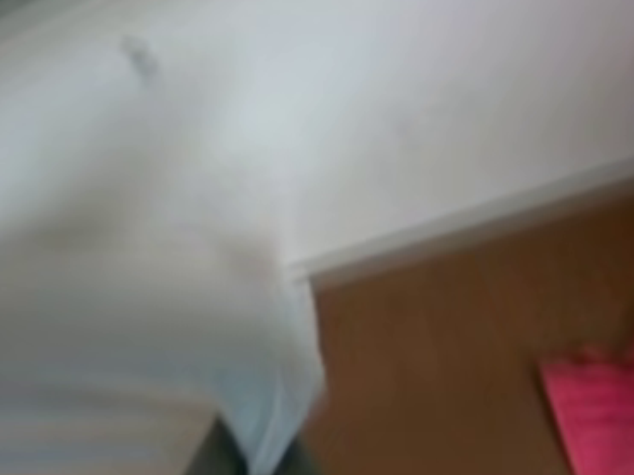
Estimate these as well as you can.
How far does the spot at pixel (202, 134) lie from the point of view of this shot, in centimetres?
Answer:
43.6
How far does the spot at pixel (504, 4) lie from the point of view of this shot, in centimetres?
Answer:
39.0
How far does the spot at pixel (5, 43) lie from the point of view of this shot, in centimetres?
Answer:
33.3
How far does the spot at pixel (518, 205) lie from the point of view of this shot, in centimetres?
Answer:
59.9
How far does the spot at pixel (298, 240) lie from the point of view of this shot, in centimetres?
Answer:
59.0
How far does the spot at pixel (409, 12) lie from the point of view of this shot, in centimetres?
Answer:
37.9
